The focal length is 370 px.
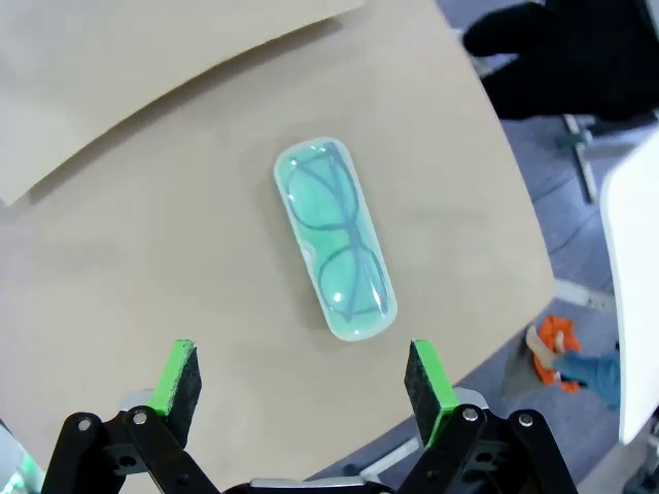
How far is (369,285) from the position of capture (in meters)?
0.29

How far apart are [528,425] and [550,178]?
1714 millimetres

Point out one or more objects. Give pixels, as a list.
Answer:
- mint green glasses case (335, 252)

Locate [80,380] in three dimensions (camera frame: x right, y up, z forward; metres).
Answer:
(-0.221, -0.112, 0.266)

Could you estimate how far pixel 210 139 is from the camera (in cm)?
27.2

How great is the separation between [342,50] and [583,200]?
175.9cm

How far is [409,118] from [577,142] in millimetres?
1534

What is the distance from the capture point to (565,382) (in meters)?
1.58

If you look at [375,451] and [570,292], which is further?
[375,451]

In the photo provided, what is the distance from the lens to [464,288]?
0.35m

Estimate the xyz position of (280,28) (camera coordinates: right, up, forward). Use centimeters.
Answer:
(-3.8, 17.3, 24.7)

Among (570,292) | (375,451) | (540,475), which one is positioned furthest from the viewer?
(375,451)

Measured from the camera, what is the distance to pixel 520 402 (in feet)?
5.25

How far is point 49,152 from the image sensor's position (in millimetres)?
211

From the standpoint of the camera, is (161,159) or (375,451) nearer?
(161,159)

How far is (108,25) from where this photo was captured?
18.1cm

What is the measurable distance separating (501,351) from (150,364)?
5.163ft

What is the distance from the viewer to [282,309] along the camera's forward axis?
0.996ft
